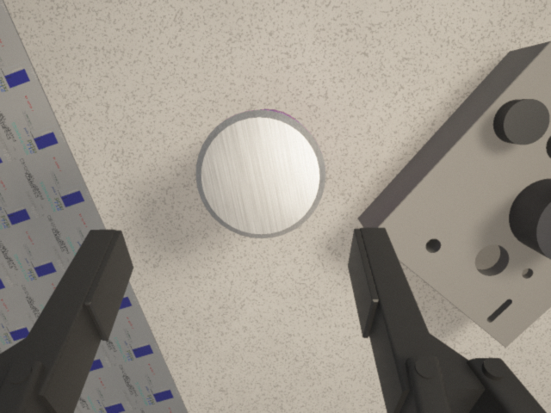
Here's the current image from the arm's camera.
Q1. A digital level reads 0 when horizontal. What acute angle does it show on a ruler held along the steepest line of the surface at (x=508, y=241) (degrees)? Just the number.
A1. 0

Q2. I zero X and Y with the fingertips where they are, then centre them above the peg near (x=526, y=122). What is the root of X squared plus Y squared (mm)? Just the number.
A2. 176

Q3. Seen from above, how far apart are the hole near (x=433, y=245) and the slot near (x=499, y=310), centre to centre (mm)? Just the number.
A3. 77

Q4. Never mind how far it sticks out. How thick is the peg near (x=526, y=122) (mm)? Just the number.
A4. 29

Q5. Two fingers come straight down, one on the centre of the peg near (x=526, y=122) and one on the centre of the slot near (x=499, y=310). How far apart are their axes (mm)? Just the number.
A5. 143

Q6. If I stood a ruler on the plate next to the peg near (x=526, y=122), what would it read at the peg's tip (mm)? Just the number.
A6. 13

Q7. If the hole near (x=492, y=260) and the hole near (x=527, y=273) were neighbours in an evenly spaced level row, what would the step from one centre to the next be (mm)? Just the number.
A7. 30

